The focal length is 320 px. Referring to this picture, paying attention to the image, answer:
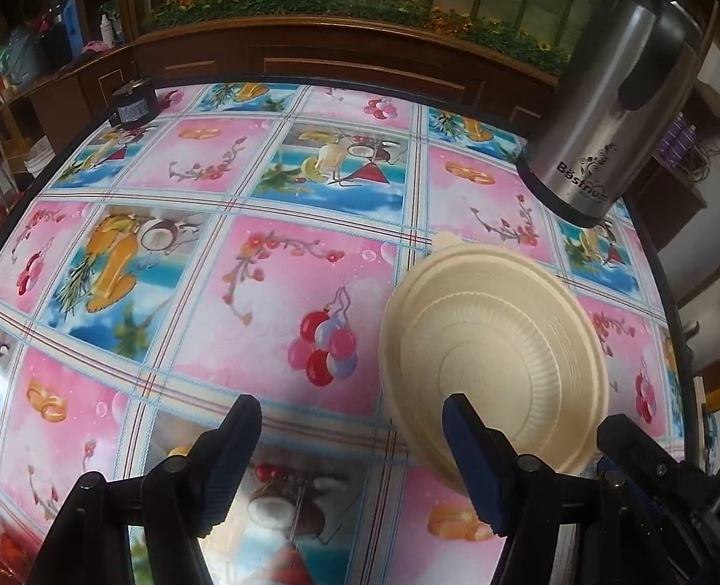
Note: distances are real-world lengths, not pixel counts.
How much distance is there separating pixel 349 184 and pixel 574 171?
0.749 ft

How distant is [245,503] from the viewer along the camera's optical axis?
0.134m

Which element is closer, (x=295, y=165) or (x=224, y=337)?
(x=224, y=337)

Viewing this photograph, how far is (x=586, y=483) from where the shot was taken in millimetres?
65

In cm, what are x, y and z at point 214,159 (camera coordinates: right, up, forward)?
(-13.7, 13.0, 26.8)

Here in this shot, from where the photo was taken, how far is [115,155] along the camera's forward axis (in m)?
0.268

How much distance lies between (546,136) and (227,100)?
376mm

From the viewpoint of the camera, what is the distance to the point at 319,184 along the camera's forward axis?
0.857 feet

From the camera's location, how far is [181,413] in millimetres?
154

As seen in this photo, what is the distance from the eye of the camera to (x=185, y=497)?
6.1 cm

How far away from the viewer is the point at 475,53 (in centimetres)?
76.2

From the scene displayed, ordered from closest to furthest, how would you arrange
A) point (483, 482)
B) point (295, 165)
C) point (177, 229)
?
point (483, 482) → point (177, 229) → point (295, 165)

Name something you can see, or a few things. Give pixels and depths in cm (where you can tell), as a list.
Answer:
- cream ribbed bowl [492,358]: 19.3 cm
- steel thermos jug [613,92]

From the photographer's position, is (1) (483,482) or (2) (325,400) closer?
(1) (483,482)

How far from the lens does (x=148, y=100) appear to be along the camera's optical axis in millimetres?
287

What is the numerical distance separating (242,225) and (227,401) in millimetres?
130

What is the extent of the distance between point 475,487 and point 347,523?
0.095 metres

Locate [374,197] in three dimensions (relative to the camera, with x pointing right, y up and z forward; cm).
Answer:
(1.2, 7.9, 26.0)
